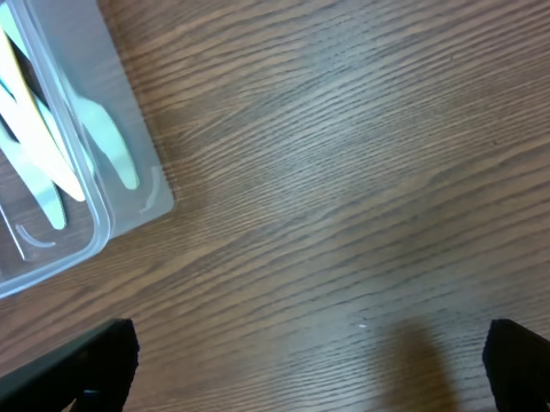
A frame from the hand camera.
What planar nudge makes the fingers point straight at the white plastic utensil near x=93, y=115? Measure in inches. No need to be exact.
7 inches left and 1 inch up.
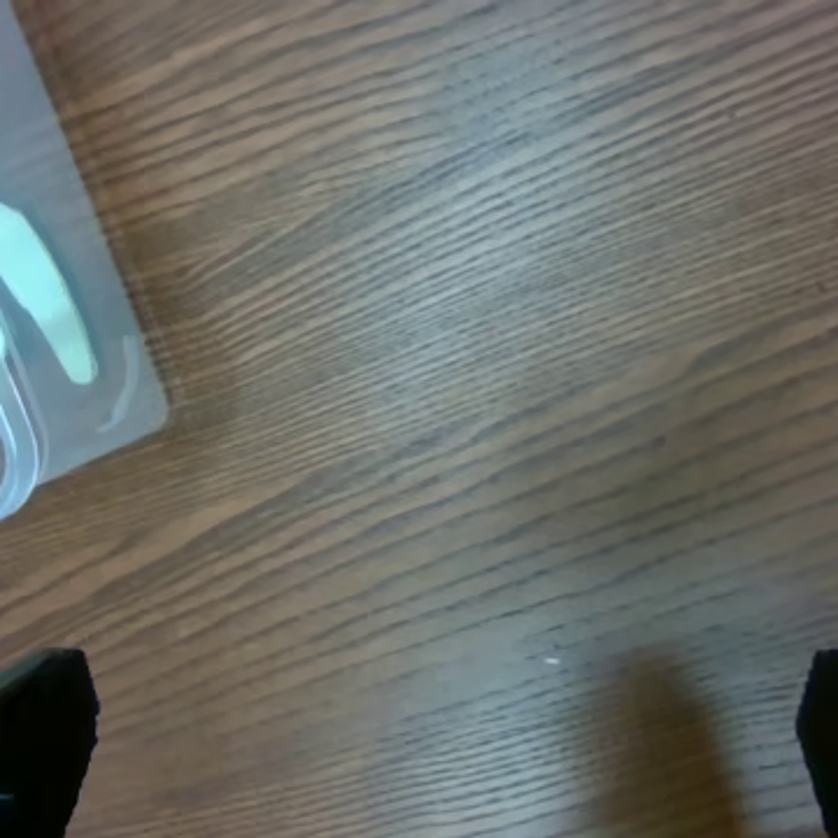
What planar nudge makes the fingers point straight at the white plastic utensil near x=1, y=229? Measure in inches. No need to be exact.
7 inches left and 1 inch up.
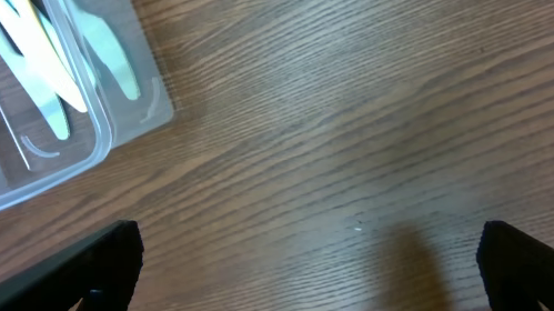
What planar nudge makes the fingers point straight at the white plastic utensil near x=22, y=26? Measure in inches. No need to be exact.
9 inches left and 0 inches up.
